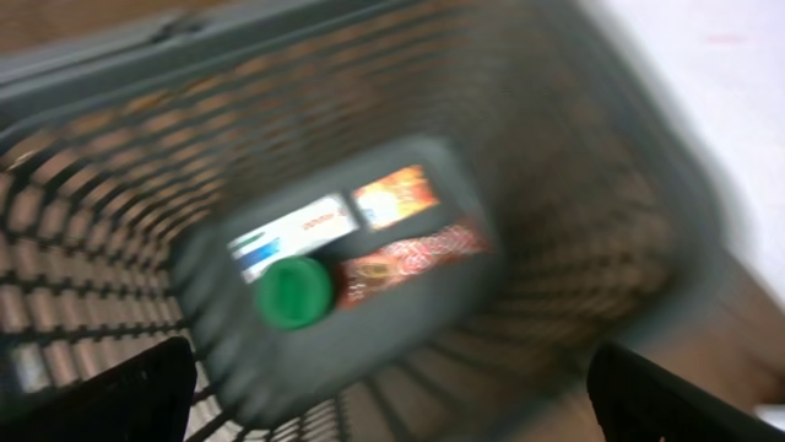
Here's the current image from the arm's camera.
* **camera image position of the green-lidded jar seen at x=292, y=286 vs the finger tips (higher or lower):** higher
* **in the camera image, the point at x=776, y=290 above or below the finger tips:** above
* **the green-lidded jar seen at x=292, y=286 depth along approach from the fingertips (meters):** 0.239
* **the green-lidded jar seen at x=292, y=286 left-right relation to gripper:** left
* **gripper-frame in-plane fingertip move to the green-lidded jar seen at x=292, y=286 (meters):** 0.097 left, 0.148 down
